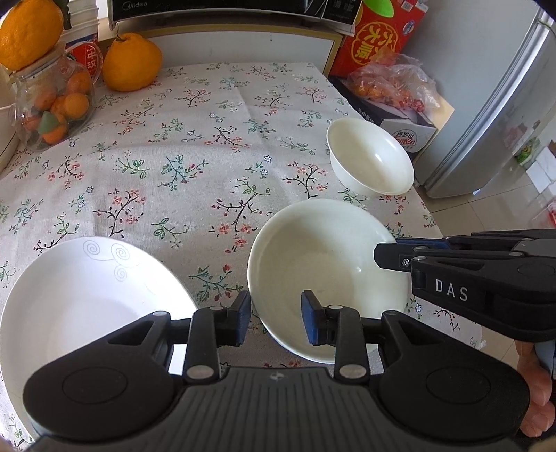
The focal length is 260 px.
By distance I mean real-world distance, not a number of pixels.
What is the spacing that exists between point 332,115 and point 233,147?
0.585 ft

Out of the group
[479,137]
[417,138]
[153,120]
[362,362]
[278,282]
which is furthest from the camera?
[417,138]

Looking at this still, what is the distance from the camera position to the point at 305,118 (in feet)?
1.131

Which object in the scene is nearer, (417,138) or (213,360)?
(213,360)

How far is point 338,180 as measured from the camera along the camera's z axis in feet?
0.958

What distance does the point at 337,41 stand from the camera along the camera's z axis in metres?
0.440

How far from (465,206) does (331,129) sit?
92.8cm

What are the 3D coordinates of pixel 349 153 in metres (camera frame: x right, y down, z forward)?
(0.089, -0.101, 0.294)

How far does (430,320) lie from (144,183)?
1.056 ft

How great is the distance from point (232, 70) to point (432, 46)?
2.122 feet

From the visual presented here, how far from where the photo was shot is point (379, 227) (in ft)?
0.597

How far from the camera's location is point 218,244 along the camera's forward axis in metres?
0.222

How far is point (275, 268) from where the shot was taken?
170 millimetres

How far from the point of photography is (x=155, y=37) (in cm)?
31.8

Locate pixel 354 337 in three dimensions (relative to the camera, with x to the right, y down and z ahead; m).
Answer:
(0.026, 0.033, 0.078)

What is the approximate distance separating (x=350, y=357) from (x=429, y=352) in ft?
0.082

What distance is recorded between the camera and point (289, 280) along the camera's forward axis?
176 mm

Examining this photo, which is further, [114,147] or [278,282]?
[114,147]

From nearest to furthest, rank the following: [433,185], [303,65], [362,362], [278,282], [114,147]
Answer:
[362,362]
[278,282]
[114,147]
[303,65]
[433,185]

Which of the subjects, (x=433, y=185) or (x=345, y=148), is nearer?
(x=345, y=148)

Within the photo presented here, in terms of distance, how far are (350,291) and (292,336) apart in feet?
0.214

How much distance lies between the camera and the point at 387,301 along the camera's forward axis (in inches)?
6.76

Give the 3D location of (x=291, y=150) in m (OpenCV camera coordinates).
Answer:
(0.019, -0.105, 0.300)
